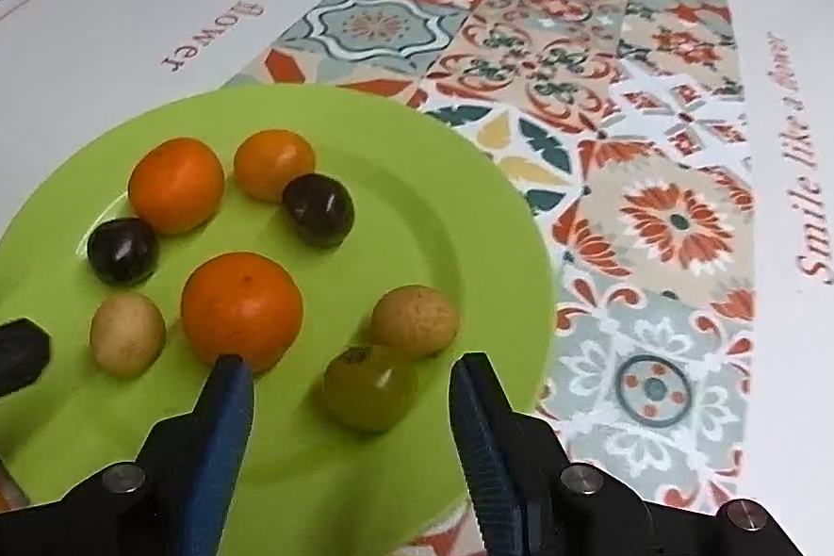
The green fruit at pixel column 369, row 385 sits 16.6 cm from the camera.
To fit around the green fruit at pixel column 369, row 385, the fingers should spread 2.8 cm.
